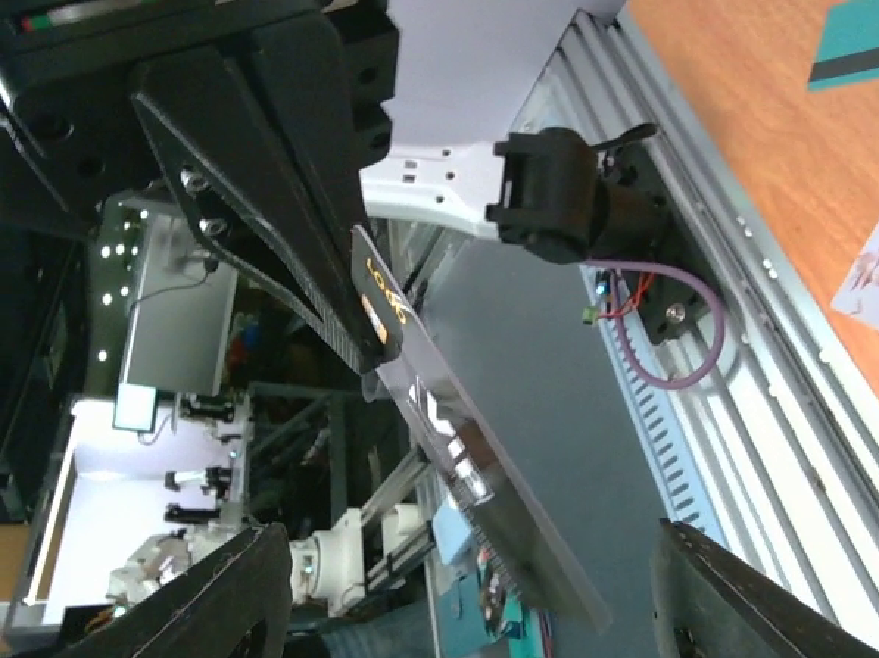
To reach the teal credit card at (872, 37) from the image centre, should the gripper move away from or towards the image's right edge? towards
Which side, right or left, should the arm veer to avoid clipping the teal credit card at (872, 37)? left
